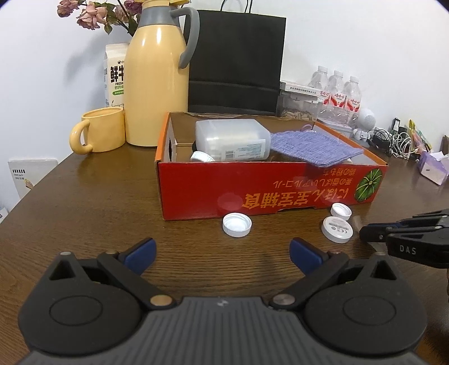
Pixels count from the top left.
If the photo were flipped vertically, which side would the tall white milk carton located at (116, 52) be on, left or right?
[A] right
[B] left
[B] left
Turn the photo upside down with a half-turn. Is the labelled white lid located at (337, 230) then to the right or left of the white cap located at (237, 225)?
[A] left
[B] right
[A] left
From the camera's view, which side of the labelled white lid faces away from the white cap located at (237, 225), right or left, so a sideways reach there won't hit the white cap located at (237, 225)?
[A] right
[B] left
[A] right
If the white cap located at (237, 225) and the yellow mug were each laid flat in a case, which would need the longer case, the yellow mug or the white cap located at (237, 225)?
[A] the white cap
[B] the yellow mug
[B] the yellow mug
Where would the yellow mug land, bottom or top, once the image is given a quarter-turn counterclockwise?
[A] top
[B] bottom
[B] bottom
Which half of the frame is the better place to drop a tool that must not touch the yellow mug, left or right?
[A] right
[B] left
[A] right
